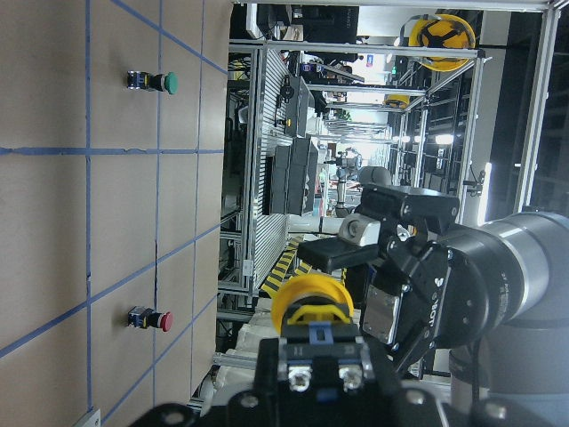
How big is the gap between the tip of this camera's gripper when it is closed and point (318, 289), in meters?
0.031

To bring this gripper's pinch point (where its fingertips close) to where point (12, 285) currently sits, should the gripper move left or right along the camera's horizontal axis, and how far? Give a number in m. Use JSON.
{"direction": "left", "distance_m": 0.351}

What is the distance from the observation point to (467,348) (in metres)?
0.376

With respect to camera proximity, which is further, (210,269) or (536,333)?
(210,269)

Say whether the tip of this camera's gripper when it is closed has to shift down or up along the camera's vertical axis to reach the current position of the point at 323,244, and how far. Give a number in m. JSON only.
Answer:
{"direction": "up", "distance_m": 0.043}

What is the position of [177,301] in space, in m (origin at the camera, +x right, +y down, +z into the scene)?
(-0.285, 0.226, 1.054)

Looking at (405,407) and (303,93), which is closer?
(405,407)

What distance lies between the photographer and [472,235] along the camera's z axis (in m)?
0.289

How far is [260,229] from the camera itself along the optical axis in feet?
6.746

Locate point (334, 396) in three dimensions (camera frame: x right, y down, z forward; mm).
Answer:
(13, 51, 115)

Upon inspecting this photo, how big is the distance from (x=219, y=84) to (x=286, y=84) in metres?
0.977

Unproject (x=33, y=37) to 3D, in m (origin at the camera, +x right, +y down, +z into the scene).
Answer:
(-0.309, -0.212, 0.495)

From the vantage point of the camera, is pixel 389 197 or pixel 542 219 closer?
pixel 389 197

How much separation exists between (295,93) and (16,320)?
74.77 inches

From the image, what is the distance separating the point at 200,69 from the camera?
105.0 cm

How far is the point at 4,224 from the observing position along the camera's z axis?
0.481 m

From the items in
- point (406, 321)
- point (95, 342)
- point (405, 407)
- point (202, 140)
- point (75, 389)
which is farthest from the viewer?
point (202, 140)

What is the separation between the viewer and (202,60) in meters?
1.055

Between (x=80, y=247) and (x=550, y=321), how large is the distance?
0.611 metres

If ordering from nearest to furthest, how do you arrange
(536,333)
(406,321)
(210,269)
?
(406,321)
(536,333)
(210,269)

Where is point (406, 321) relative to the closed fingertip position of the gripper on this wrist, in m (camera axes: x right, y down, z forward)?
(0.057, 0.004, 0.077)

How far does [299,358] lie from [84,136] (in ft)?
1.959

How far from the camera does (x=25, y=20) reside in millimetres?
480

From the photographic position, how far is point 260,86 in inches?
69.18

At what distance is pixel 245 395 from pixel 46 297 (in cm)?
55.9

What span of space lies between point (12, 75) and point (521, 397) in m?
0.615

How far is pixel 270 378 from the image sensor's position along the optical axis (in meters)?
0.126
